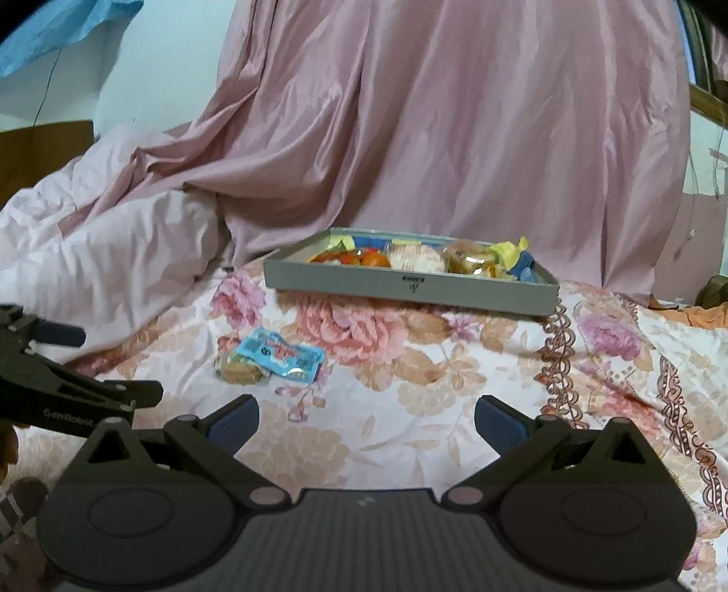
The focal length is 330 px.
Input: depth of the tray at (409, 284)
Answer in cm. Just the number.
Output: 35.6
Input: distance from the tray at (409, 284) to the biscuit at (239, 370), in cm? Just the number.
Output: 20.5
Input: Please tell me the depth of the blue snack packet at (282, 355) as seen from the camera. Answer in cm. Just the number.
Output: 35.5
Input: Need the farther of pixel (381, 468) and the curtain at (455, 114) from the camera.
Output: curtain at (455, 114)
